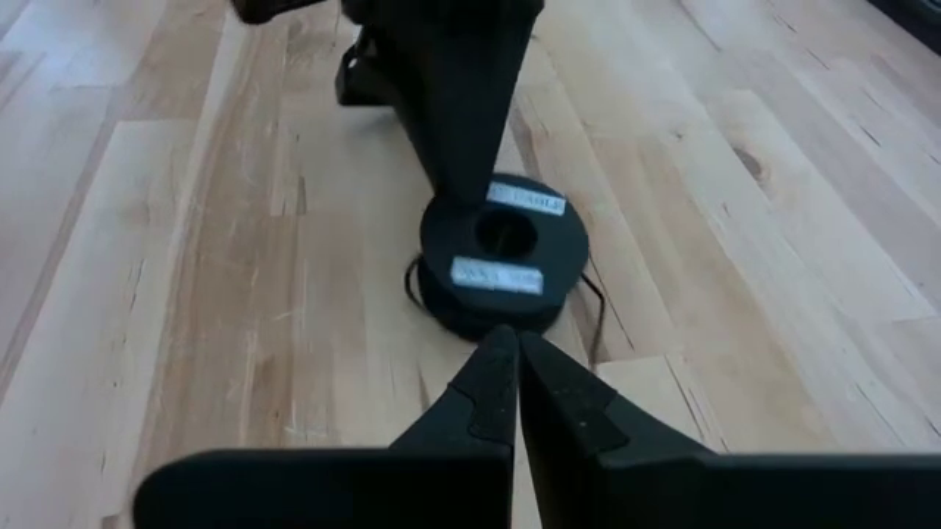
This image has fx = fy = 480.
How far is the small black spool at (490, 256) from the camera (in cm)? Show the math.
Actual span ≈ 7.1 cm
Opposite edges: (418, 265), (588, 245)
Span in the image = √((588 − 418)² + (265 − 245)²) = 171 px
Distance = focal length × actual span ÷ span in the image = 480 × 7.1 ÷ 171 = 19.9 cm
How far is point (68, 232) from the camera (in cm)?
21.8
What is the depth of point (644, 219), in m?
0.25
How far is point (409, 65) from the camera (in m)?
0.17
